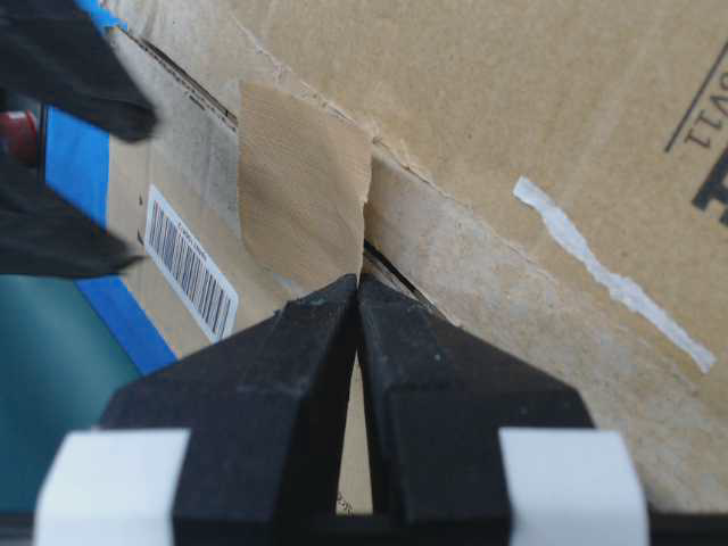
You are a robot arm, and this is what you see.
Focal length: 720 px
the tape at [299, 185] depth estimate: 0.157 m
the spot at [567, 287] camera range: 0.112 m
estimated 3D distance, the spot at [515, 530] to the tape at [299, 185]: 0.107 m
the spot at [515, 530] depth estimate: 0.061 m
